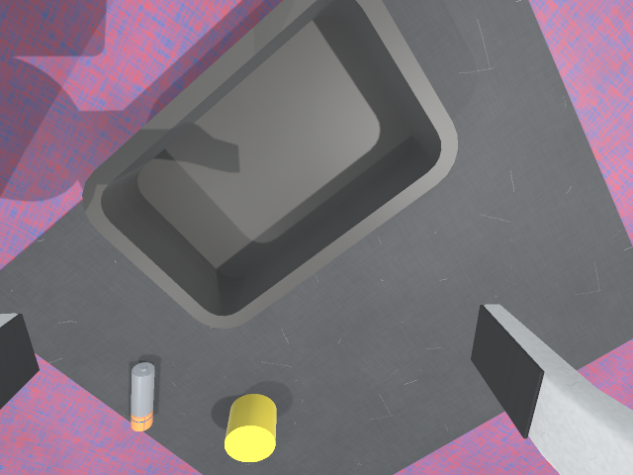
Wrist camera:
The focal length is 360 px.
Q: Find the depth of the tray located at (275, 159). I need it in mm. Roughly is fine. Digits only.
A: 205
Q: What depth does the camera see the cylinder located at (251, 428) at? I need it in mm. Roughly is fine. Digits only.
A: 245
Q: How far is the battery located at (142, 396) to the tray located at (275, 159)? I need it in mm. Roughly is fine. Digits only.
A: 184
Q: Is the surface at (122, 52) more remote from the camera than the surface at (564, 185)? Answer yes or no.
A: no
Q: Work out which of the battery located at (142, 396) and the surface at (263, 77) is closer to the camera.
A: surface at (263, 77)
